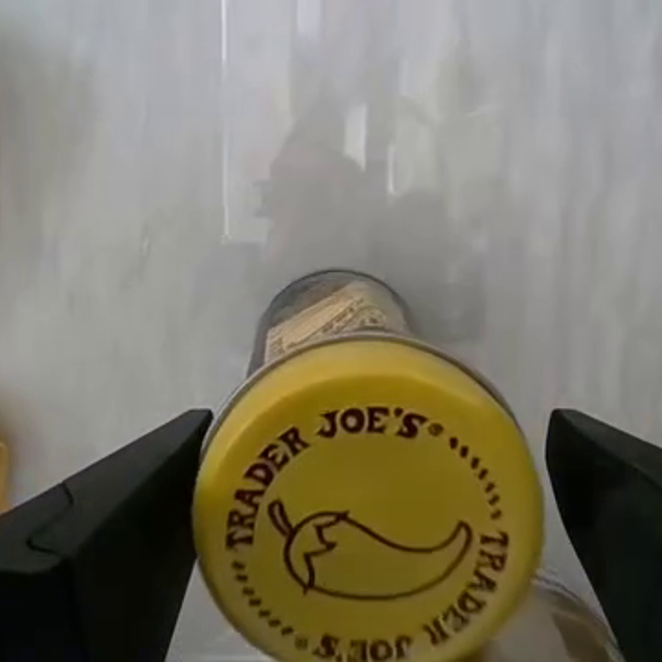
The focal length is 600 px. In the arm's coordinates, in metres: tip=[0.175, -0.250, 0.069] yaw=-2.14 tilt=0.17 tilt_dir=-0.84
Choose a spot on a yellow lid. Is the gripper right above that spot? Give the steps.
Yellow lid: pixel (368, 497)
Going straight down, the gripper lands at: (388, 440)
Gap right in the image ~ -0.007 m
Gap up in the image ~ 0.004 m
Image right, in the arm's axes = (cos(yaw), sin(yaw)) = (cos(-2.14), sin(-2.14)) = (-0.539, -0.842)
Image up, in the arm's axes = (-sin(yaw), cos(yaw)) = (0.842, -0.539)
Move = gap right * image right + gap up * image up = -0.007 * (-0.539, -0.842) + 0.004 * (0.842, -0.539) = (0.007, 0.004) m
New position = tip + move = (0.175, -0.250) + (0.007, 0.004) = (0.182, -0.246) m
Length of the move = sqrt(0.007**2 + 0.004**2) = 0.008 m
Lined up (within 0.02 m)? 0.008 < 0.02, so yes
